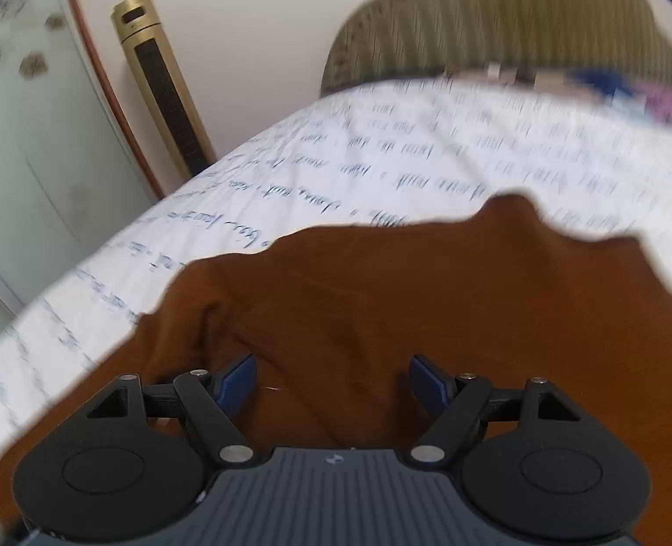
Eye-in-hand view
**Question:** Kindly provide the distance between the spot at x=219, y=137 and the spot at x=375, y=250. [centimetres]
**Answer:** 103.9

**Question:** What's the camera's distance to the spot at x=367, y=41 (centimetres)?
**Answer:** 85.3

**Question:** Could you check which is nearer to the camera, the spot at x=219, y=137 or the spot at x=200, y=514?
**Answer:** spot at x=200, y=514

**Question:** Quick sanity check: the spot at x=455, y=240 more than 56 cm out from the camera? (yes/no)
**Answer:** no

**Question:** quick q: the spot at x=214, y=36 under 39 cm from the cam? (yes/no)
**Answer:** no

